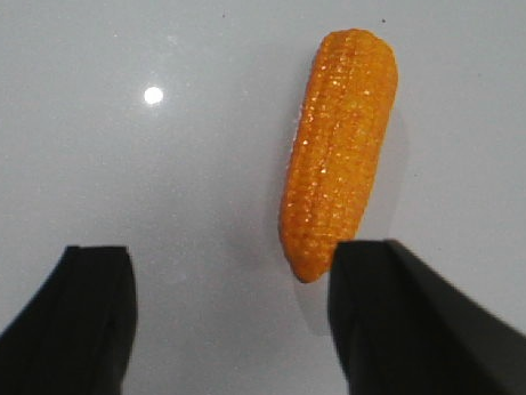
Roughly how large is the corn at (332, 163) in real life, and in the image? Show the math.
Real size ≈ 13.2 cm
Edge pixels: (304, 281), (365, 31)
Size in the image = √((365 - 304)² + (281 - 31)²) = 257 px
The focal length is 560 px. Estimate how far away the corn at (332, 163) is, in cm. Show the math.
Distance from the camera = focal length · real size / size in the image = 560 · 13.2 / 257 = 28.8 cm
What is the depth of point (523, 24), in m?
0.340
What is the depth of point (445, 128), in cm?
31.3
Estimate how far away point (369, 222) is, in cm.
29.2
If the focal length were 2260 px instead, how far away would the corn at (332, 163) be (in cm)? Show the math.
Distance from the camera = focal length · real size / size in the image = 2260 · 13.2 / 257 = 116.1 cm
